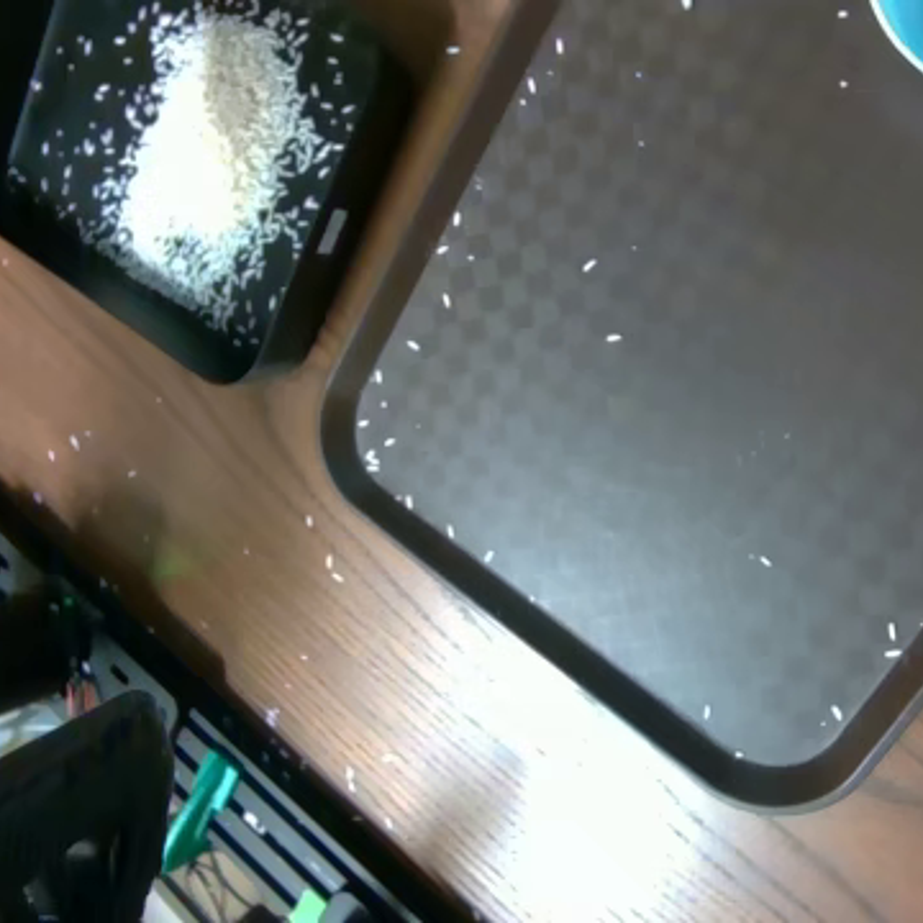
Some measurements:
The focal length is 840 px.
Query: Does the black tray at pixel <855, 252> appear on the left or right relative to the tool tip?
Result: right
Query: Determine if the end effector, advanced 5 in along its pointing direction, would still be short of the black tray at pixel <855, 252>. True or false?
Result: true
